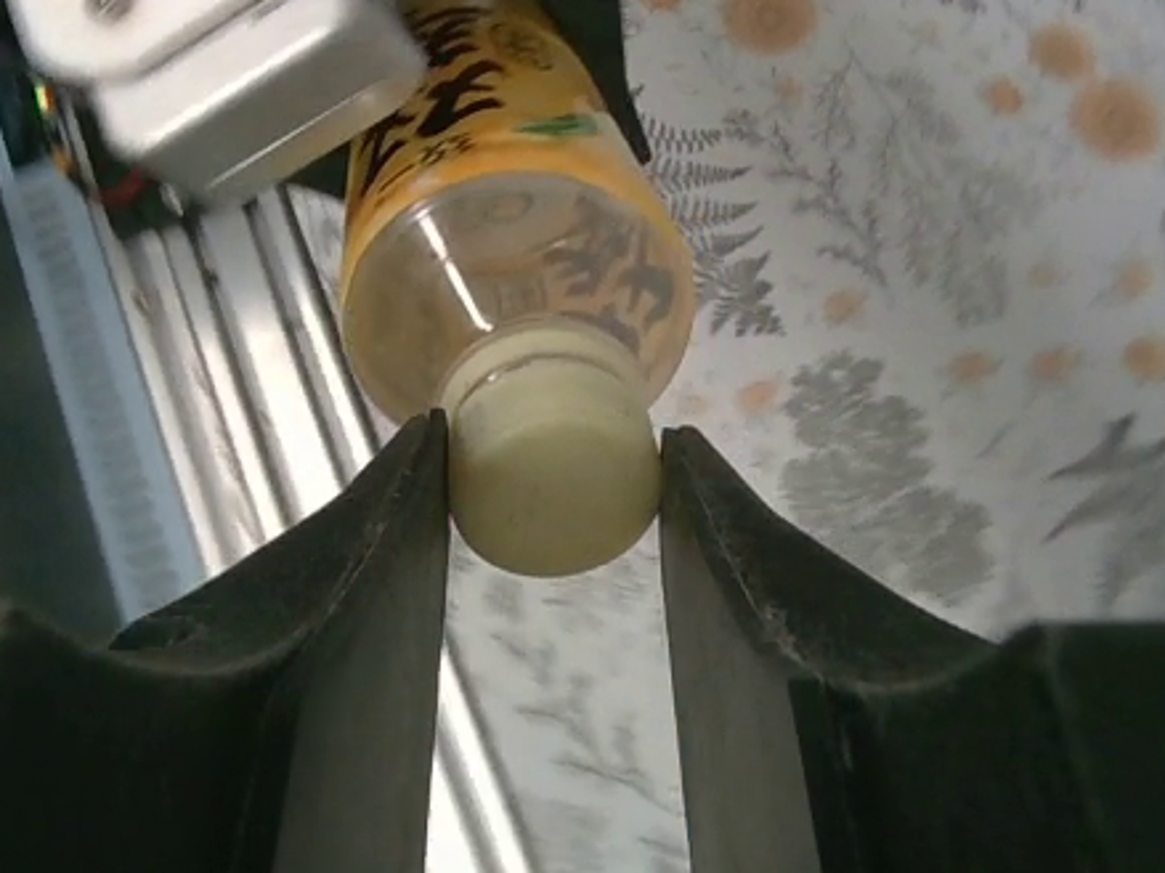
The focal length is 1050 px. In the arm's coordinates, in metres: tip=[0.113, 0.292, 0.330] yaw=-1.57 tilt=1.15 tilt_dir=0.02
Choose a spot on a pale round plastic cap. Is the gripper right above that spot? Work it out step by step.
Pale round plastic cap: pixel (548, 470)
Spot straight below the gripper: (558, 440)
Error right in the image ≈ -0.001 m
Error up in the image ≈ -0.006 m
Image right, in the arm's axes = (cos(yaw), sin(yaw)) = (cos(-1.57), sin(-1.57)) = (0.001, -1.000)
Image up, in the arm's axes = (-sin(yaw), cos(yaw)) = (1.000, 0.001)
Move = error right · image right + error up · image up = -0.001 · (0.001, -1.000) + (-0.006) · (1.000, 0.001) = (-0.006, 0.001) m
Goal = tip + move = (0.113, 0.292) + (-0.006, 0.001) = (0.107, 0.293) m
Distance to move = √((-0.006)² + 0.001²) = 0.006 m
Lined up (within 0.02 m)? 0.006 < 0.02, so yes
